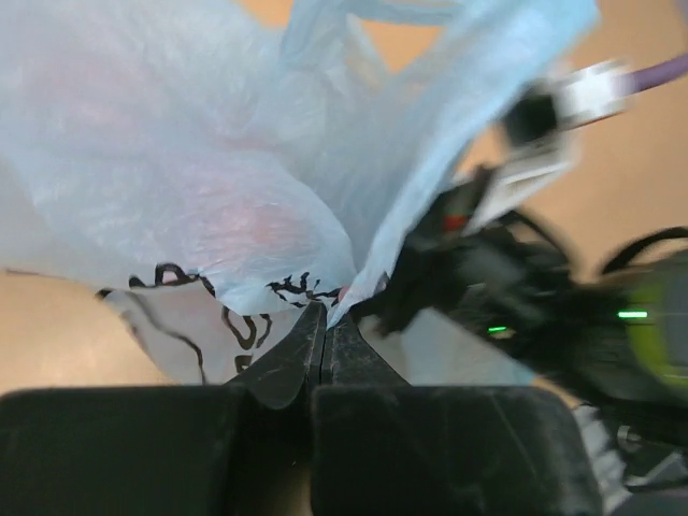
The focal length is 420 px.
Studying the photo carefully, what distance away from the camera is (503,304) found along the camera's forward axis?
0.198 m

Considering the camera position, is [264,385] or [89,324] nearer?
[264,385]

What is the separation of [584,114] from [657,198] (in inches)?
14.29

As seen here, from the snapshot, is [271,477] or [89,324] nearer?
[271,477]

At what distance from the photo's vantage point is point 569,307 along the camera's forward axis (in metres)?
0.187

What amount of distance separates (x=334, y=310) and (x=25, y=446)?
103 millimetres

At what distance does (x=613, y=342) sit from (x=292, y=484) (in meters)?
0.148

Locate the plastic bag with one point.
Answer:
[194, 161]

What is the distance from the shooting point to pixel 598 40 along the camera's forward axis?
460mm

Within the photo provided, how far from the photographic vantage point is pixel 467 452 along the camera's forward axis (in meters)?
0.031

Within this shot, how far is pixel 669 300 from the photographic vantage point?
0.460 feet

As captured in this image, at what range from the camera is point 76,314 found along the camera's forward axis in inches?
11.46

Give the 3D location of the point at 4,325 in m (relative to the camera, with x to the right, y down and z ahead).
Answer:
(-0.233, 0.042, 0.283)

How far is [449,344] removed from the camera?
0.355 metres

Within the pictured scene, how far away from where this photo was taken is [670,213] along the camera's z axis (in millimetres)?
441

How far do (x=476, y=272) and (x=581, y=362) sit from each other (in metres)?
0.060

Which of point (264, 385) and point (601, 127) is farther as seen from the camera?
point (601, 127)

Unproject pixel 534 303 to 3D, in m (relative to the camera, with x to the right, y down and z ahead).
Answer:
(0.088, 0.019, 0.197)
